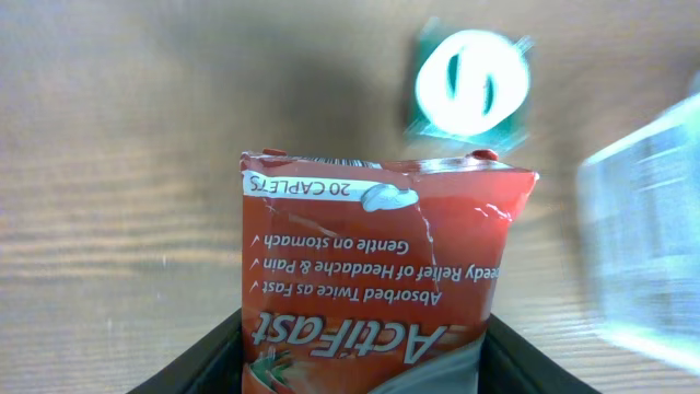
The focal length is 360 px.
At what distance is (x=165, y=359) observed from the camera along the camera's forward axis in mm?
204

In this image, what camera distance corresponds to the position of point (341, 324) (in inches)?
2.86

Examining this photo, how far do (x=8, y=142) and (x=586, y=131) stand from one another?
0.38 m

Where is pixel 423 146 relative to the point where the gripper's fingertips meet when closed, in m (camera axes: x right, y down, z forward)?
(0.047, -0.067, 0.134)

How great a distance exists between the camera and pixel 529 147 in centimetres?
22.9

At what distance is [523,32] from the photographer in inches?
9.73

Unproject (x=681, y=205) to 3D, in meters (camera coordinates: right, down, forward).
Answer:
(0.206, 0.005, 0.220)

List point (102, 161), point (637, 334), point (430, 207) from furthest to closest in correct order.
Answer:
point (102, 161), point (637, 334), point (430, 207)

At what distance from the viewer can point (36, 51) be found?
9.72 inches

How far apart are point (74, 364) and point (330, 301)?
0.22 metres

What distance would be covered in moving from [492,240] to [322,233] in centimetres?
3.5

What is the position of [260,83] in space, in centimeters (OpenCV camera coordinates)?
(-6.2, -7.7, 24.0)

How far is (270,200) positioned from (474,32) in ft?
0.77

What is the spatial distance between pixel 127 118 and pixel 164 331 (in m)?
0.14

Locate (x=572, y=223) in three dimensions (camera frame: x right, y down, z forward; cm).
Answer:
(13.6, 1.6, 21.8)

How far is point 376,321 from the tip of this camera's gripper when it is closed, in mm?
25

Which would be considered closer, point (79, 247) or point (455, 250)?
point (455, 250)

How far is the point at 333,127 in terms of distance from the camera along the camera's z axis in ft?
0.76

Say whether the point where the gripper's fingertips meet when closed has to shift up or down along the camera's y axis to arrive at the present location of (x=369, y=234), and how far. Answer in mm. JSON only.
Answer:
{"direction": "up", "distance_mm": 26}

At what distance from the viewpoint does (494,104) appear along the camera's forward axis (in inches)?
8.11

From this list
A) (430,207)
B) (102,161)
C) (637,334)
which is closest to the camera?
(430,207)

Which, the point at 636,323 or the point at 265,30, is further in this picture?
the point at 265,30

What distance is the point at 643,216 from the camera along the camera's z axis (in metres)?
0.22

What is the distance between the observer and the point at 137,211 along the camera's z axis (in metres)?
0.22

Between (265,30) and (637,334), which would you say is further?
(265,30)

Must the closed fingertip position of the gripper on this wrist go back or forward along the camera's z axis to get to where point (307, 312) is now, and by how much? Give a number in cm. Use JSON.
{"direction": "back", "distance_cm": 2.3}

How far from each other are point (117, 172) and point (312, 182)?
0.699 ft
